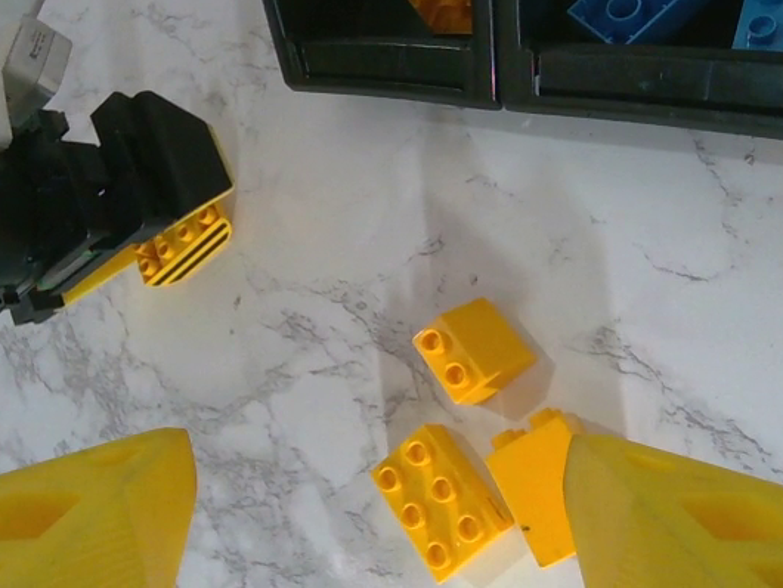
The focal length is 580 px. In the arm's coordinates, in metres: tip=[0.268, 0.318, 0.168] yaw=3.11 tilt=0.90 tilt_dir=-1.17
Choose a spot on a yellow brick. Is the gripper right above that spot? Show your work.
Yellow brick: at (526, 463)
Going straight down, the gripper lands at: (553, 460)
Offset right in the picture ≈ -0.009 m
Offset up in the picture ≈ 0.000 m
Picture right, in the arm's axes = (cos(yaw), sin(yaw)) = (cos(3.11), sin(3.11)) = (-1.000, 0.032)
Picture up, in the arm's axes = (-sin(yaw), cos(yaw)) = (-0.032, -1.000)
Move = offset right * picture right + offset up * picture up = -0.009 * (-1.000, 0.032) + 0.000 * (-0.032, -1.000) = (0.009, 0.000) m
Goal = tip + move = (0.268, 0.318) + (0.009, 0.000) = (0.277, 0.318) m
Length of the move = sqrt(0.009^2 + 0.000^2) = 0.009 m
Lined up (within 0.02 m)? 0.009 < 0.02, so yes
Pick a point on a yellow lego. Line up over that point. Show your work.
Yellow lego: at (433, 491)
Going straight down, the gripper lands at: (553, 460)
Offset right in the picture ≈ -0.048 m
Offset up in the picture ≈ -0.011 m
Picture right, in the arm's axes = (cos(yaw), sin(yaw)) = (cos(3.11), sin(3.11)) = (-1.000, 0.032)
Picture up, in the arm's axes = (-sin(yaw), cos(yaw)) = (-0.032, -1.000)
Move = offset right * picture right + offset up * picture up = -0.048 * (-1.000, 0.032) + (-0.011) * (-0.032, -1.000) = (0.048, 0.009) m
Goal = tip + move = (0.268, 0.318) + (0.048, 0.009) = (0.316, 0.327) m
Length of the move = sqrt(0.048^2 + 0.009^2) = 0.049 m
Already lined up (within 0.02 m)? 0.049 >= 0.02, so no
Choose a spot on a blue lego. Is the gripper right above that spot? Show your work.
Blue lego: at (631, 8)
Going straight down, the gripper lands at: (553, 460)
Offset right in the picture ≈ 0.048 m
Offset up in the picture ≈ 0.171 m
Picture right, in the arm's axes = (cos(yaw), sin(yaw)) = (cos(3.11), sin(3.11)) = (-1.000, 0.032)
Picture up, in the arm's axes = (-sin(yaw), cos(yaw)) = (-0.032, -1.000)
Move = offset right * picture right + offset up * picture up = 0.048 * (-1.000, 0.032) + 0.171 * (-0.032, -1.000) = (-0.053, -0.169) m
Goal = tip + move = (0.268, 0.318) + (-0.053, -0.169) = (0.215, 0.149) m
Length of the move = sqrt((-0.053)^2 + (-0.169)^2) = 0.177 m
Lined up (within 0.02 m)? 0.177 >= 0.02, so no
